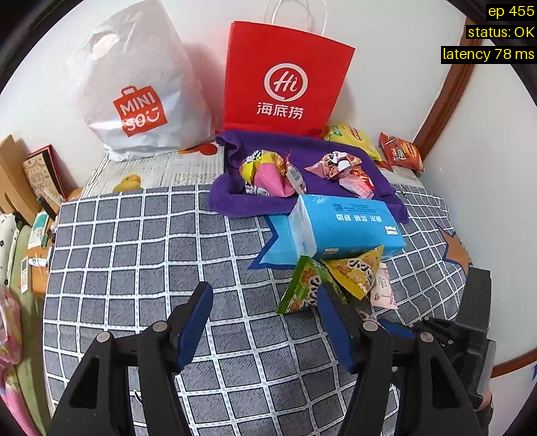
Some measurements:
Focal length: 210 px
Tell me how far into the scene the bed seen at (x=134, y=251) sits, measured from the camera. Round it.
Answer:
23 centimetres
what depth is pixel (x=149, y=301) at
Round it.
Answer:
20 centimetres
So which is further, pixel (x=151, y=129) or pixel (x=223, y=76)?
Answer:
Pixel (x=223, y=76)
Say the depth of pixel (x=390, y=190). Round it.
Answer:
35 centimetres
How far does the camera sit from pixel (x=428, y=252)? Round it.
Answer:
32 centimetres
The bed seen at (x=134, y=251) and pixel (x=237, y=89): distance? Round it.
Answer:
33 centimetres
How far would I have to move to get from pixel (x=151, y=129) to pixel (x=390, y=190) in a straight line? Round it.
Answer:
48 centimetres
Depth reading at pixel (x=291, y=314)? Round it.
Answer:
22 centimetres
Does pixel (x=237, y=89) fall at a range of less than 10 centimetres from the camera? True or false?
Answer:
False
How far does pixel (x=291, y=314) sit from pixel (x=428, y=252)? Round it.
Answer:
32 centimetres
